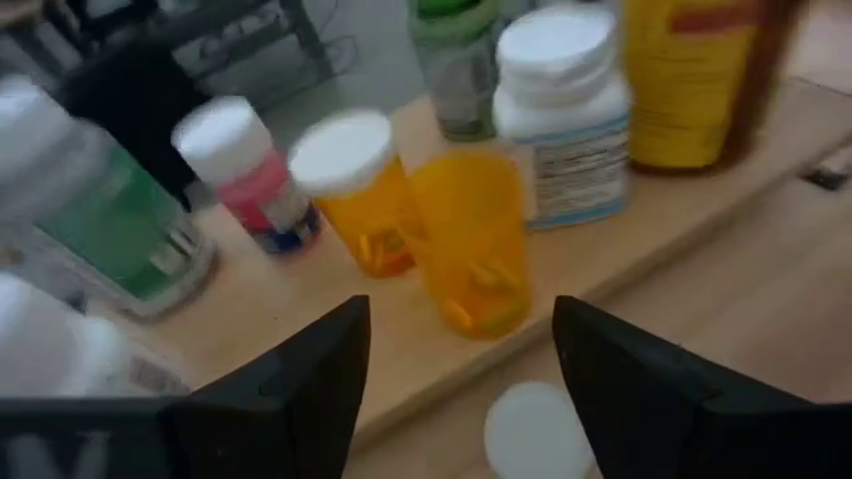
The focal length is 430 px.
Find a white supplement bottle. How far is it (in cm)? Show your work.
Location: (563, 92)
Opposite edges: (497, 128), (630, 102)
Apparent size = √((630 − 497)² + (128 − 102)²) = 136 px
Physical size ≈ 4.8 cm
Depth = focal length × physical size ÷ apparent size = 430 × 4.8 ÷ 136 = 15.2 cm
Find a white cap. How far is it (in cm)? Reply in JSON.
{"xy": [341, 153], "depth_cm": 17.0}
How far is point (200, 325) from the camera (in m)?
0.222
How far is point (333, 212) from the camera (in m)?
0.177
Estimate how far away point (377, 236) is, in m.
0.189
